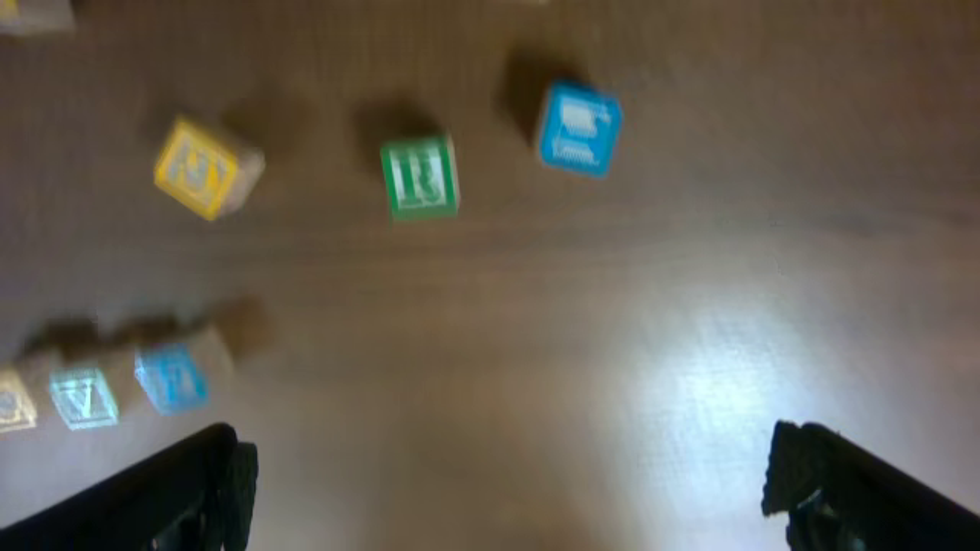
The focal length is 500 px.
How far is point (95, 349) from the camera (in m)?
0.283
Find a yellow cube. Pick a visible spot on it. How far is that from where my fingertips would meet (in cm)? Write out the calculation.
Where the fingertips would meet: pixel (484, 456), depth ≈ 9.5 cm
Yellow cube: pixel (209, 167), depth ≈ 22.3 cm
Forward = object depth - fingertip depth = 22.3 - 9.5 = 12.8 cm
Right of the fingertips ≈ -12.5 cm
Down from the fingertips ≈ -8.3 cm
Distance = √(forward² + right² + down²) = √(12.8² + (-12.5)² + (-8.3)²) = 19.7 cm
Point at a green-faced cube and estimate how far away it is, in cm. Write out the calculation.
Pixel: (417, 161)
Edges: (416, 141), (425, 217)
Size in pixels = √((425 - 416)² + (217 - 141)²) = 77 px
Real size ≈ 3.4 cm
Distance = focal length × real size / size in pixels = 500 × 3.4 / 77 = 22.1 cm
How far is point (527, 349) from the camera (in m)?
0.286
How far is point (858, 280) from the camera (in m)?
0.273
